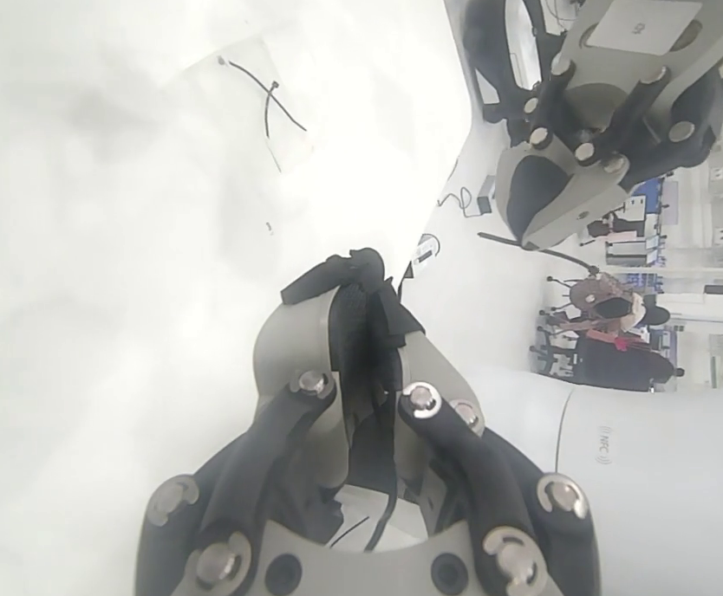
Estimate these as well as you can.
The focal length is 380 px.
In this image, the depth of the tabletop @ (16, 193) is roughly 22.2 centimetres.
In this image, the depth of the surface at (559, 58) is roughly 17.9 centimetres.
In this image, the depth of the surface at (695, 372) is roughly 429.7 centimetres.
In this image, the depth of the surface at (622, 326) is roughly 379.1 centimetres.
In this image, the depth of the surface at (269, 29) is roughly 34.8 centimetres.
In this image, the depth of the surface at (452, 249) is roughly 232.2 centimetres.
